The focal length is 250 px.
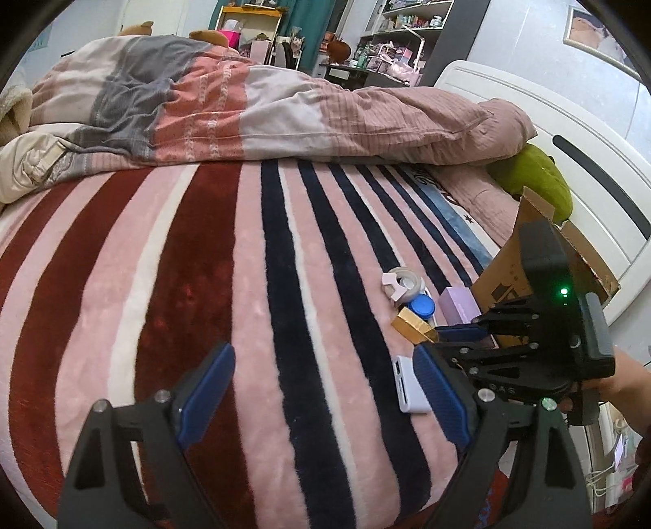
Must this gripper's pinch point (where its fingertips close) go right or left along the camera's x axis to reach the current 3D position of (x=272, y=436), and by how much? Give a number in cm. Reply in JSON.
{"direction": "left", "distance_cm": 3.3}

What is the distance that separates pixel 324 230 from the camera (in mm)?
309

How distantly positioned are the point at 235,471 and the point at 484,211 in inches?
25.59

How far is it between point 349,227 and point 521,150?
0.71 m

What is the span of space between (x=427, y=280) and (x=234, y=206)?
0.858 feet

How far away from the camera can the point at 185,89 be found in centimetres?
29.1

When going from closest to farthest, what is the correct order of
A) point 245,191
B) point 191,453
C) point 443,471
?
point 191,453 < point 443,471 < point 245,191

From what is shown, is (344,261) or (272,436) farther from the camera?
(344,261)

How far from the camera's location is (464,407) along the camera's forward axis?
0.06 meters

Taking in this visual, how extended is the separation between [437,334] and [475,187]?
20.10 inches

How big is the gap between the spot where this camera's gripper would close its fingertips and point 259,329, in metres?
0.08

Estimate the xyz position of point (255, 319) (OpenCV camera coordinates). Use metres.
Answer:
(-0.056, 0.036, 0.195)

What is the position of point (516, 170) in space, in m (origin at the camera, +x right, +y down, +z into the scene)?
(0.595, -0.323, 0.550)

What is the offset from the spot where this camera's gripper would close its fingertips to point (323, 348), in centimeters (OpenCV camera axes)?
(0.0, 2.4, 6.6)

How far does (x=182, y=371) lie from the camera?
0.14 m

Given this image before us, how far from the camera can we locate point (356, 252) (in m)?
0.30

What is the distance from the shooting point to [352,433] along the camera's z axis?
15.2 centimetres

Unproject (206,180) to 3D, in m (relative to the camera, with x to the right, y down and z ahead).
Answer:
(-0.171, -0.138, 0.317)

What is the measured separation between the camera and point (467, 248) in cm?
41.1

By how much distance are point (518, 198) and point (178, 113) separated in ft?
3.01

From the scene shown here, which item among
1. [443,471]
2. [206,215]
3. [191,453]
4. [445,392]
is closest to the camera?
[445,392]

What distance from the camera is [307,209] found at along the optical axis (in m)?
0.33

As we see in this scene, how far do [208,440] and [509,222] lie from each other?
64.5 cm

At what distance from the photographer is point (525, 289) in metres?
0.23

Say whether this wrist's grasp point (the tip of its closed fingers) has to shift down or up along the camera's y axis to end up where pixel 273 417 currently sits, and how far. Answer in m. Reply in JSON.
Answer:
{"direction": "down", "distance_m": 0.060}

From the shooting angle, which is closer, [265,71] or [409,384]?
[409,384]

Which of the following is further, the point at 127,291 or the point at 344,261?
the point at 344,261
